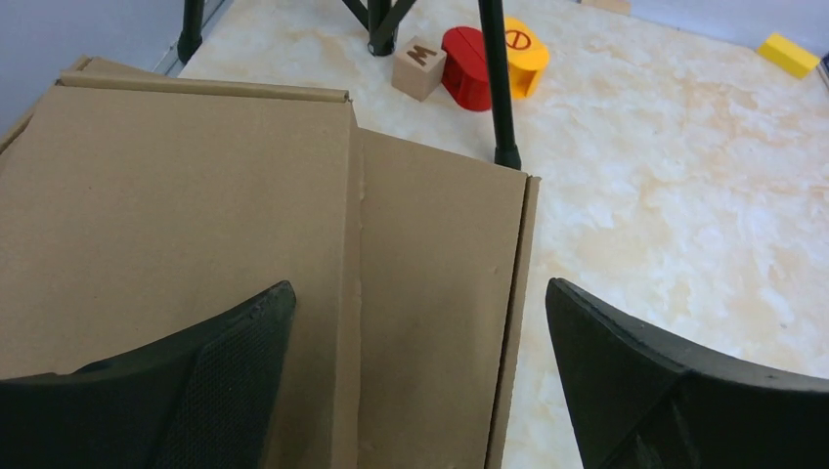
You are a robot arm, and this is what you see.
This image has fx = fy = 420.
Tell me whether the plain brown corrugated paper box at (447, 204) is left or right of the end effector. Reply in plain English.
Right, that's it.
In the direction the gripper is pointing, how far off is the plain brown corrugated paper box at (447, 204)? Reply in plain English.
5.5 centimeters forward.
